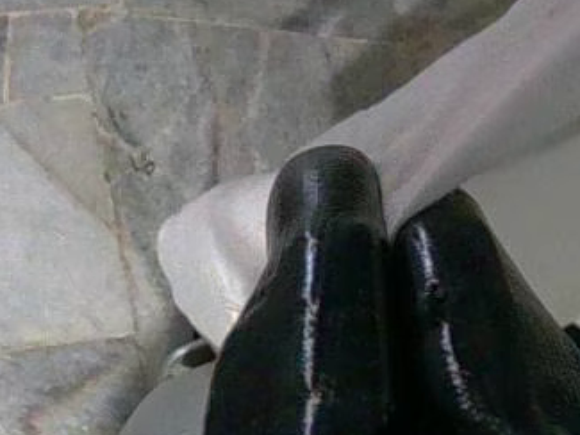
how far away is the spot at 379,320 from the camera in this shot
65 mm.
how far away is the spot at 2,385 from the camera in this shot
636 mm.
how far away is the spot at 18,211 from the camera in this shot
663 mm.
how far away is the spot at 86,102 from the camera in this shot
684 mm.
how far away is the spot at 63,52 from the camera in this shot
692 mm.
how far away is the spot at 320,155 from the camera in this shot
86 mm.
